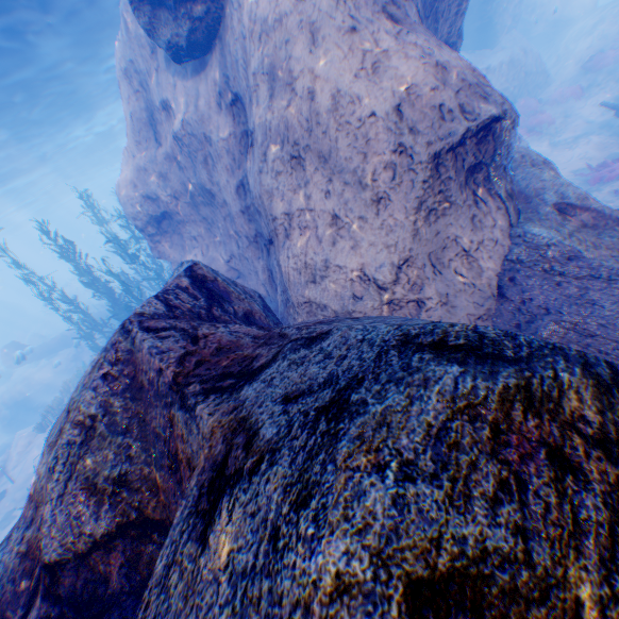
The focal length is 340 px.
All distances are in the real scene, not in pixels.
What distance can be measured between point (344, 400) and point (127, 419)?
1942 mm

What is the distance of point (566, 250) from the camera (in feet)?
14.3

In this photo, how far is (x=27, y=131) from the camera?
18.8 metres

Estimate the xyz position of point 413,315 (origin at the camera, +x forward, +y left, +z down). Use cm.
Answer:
(508, -153, 8)

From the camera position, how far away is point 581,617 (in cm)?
95

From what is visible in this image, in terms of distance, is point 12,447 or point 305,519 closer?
point 305,519

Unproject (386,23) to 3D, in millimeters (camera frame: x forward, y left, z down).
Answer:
(4765, -1094, -4069)

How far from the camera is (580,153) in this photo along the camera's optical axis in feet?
46.0

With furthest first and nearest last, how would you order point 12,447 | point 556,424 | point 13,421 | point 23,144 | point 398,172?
1. point 13,421
2. point 23,144
3. point 12,447
4. point 398,172
5. point 556,424

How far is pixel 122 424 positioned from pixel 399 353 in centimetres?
217

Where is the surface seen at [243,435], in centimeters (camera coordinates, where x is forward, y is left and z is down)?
(166, 32, 61)

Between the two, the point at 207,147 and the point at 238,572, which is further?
the point at 207,147

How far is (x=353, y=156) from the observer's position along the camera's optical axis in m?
4.82

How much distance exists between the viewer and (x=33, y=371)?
2564cm

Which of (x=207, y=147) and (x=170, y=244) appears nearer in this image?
(x=207, y=147)

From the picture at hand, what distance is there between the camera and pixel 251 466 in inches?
55.7

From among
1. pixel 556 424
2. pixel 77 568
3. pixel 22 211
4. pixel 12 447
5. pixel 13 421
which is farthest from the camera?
pixel 22 211

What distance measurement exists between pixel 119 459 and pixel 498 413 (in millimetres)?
2535

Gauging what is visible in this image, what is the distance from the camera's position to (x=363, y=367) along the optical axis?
178 cm

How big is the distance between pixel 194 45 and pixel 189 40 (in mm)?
111

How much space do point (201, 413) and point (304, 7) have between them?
18.4 ft

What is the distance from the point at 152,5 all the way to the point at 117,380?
24.0 feet

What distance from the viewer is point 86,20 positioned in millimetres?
12532
